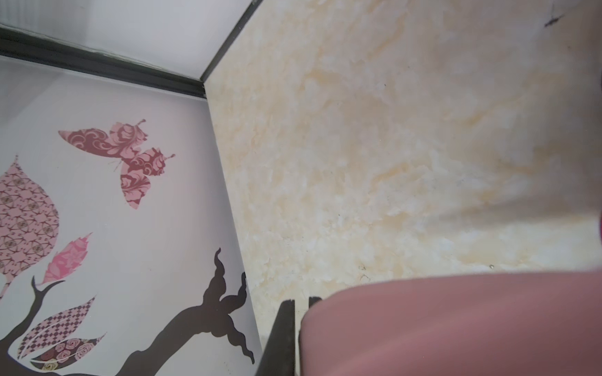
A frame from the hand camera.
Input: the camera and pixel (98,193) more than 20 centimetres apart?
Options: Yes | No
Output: Yes
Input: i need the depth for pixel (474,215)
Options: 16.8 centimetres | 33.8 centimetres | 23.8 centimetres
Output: 23.8 centimetres
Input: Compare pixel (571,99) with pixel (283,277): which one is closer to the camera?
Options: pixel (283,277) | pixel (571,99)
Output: pixel (571,99)
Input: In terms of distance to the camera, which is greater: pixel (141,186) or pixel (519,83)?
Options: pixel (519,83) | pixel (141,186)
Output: pixel (141,186)
